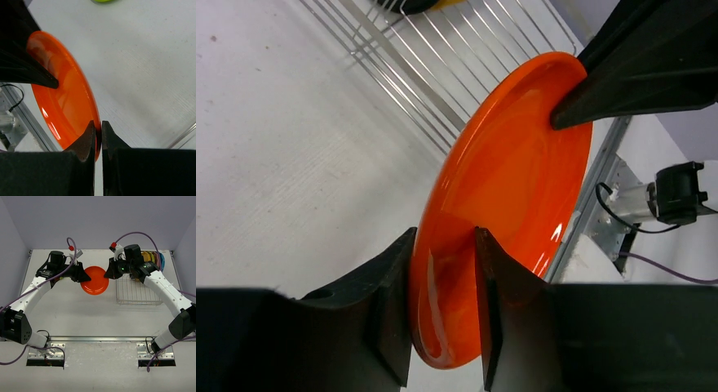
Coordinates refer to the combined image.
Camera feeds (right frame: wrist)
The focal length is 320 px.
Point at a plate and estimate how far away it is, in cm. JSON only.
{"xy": [522, 181], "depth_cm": 17.6}
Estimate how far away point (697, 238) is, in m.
0.73
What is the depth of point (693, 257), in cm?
70.9
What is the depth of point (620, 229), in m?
0.58
